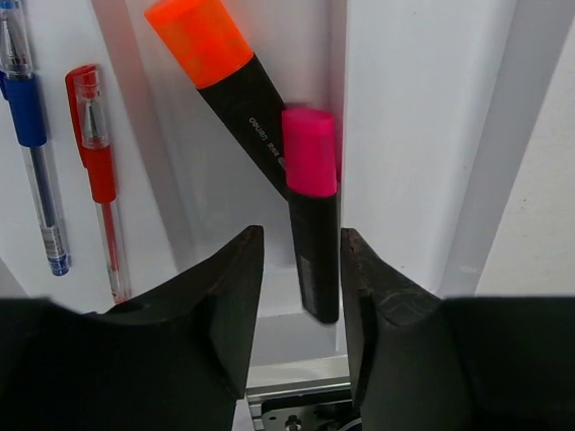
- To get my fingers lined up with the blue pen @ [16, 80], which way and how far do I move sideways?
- left 11.1 centimeters
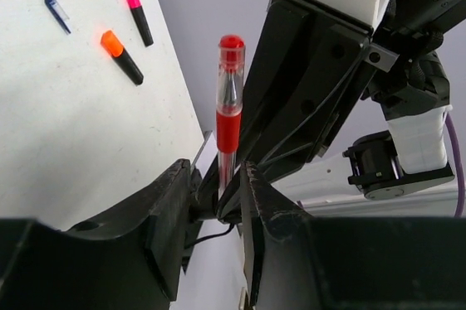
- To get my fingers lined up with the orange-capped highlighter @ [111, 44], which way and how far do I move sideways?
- left 17.2 centimeters
